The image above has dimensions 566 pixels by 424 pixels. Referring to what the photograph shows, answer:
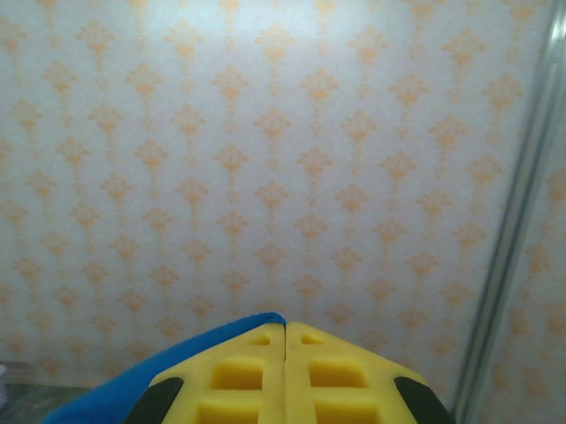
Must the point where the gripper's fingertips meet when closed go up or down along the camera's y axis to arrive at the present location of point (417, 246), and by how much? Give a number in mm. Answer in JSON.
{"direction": "down", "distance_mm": 34}

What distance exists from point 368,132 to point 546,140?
265mm

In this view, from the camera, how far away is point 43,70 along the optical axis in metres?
0.561

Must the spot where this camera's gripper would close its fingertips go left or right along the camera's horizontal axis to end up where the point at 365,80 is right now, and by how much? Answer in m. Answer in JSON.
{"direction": "right", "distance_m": 0.124}

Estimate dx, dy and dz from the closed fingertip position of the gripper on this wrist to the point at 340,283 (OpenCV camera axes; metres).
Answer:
(0.105, 0.110, 0.575)

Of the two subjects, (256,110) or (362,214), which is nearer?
(256,110)

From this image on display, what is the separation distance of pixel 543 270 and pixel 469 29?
385 millimetres

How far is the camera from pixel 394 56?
0.525m

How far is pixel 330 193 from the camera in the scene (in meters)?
0.607

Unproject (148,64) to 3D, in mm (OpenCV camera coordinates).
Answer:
(-222, -231, 550)

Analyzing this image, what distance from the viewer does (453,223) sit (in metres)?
0.612

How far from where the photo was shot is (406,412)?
53mm

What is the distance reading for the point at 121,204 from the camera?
0.636m

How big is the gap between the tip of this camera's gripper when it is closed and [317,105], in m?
0.508

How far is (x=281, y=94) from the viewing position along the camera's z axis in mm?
555

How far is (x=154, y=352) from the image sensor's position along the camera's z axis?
29.48 inches

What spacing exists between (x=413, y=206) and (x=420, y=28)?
0.924 ft

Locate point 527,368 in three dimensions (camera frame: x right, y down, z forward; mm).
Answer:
(394, 261, 559)

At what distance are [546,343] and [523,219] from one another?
192 millimetres

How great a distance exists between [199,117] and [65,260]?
0.407 m

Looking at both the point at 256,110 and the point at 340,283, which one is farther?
the point at 340,283

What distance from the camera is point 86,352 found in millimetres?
759

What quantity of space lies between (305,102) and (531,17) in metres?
0.345

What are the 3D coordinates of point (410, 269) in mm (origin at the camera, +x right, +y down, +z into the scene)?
(234, 115, 650)

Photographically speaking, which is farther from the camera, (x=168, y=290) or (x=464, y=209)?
(x=168, y=290)
